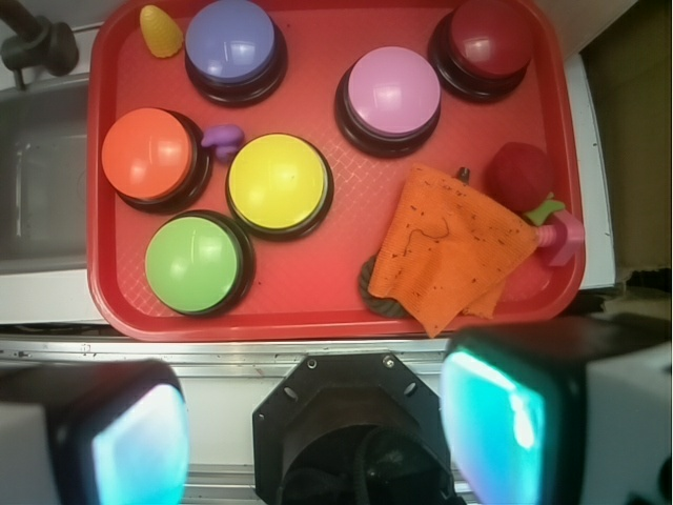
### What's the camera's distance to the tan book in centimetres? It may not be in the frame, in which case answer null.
null

### what depth is the red tray seen at <315, 284> at
Use centimetres. It may not be in the frame, in which case answer null.
Approximately 30.5 cm

### Where in the image do you see an orange button, and how far from the camera (in centimetres)? It may not be in the frame, in which case answer null.
<148, 155>, 26.9 cm

### So how far away from us is the orange microfibre cloth in this picture in centimetres? It may not be in the frame, in which case answer null.
Approximately 27.3 cm

